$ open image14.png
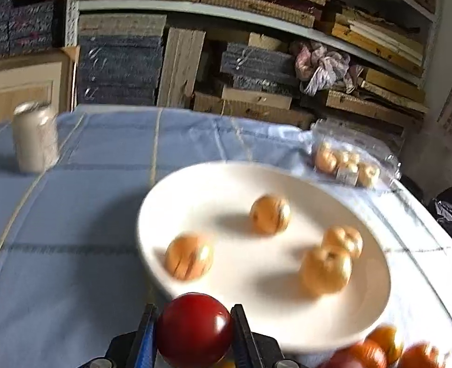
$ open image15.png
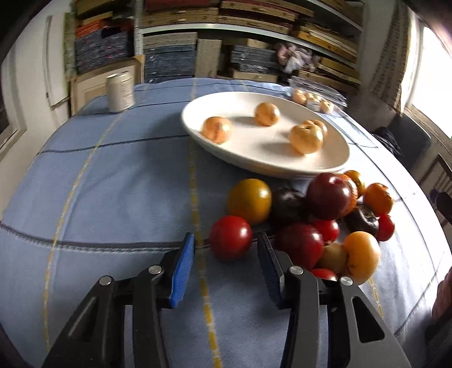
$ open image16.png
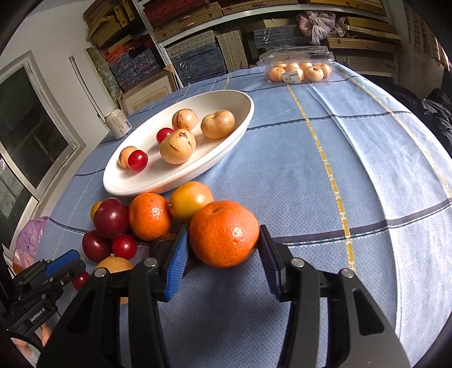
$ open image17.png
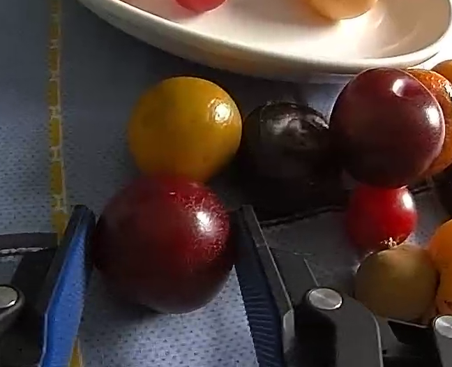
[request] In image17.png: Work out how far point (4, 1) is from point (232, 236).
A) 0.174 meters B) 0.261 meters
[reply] A
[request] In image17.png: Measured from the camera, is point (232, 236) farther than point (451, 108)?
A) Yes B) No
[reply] B
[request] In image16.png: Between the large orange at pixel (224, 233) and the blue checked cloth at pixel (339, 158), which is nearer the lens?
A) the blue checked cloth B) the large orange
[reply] B
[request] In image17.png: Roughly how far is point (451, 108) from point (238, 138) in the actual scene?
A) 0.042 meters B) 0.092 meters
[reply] B
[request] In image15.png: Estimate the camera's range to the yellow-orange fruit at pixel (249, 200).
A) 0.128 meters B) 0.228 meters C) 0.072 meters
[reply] A
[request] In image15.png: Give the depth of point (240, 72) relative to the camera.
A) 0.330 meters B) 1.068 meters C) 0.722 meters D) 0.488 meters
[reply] B
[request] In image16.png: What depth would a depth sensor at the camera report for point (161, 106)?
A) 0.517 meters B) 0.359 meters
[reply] A
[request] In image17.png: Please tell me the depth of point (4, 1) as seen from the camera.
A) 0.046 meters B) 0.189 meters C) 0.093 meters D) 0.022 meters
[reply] B
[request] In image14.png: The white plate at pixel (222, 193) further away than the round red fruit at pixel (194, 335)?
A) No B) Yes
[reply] B
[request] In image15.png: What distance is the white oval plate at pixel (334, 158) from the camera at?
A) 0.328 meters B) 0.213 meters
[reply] B
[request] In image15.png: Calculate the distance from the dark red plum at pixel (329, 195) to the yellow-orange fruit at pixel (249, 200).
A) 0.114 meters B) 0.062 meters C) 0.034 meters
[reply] B
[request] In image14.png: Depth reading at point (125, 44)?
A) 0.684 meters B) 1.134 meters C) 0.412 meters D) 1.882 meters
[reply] B
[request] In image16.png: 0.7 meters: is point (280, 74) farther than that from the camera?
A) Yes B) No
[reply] B
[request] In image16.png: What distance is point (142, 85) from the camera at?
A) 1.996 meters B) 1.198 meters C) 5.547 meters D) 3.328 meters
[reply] B
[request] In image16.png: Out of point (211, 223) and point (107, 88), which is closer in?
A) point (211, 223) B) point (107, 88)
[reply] A
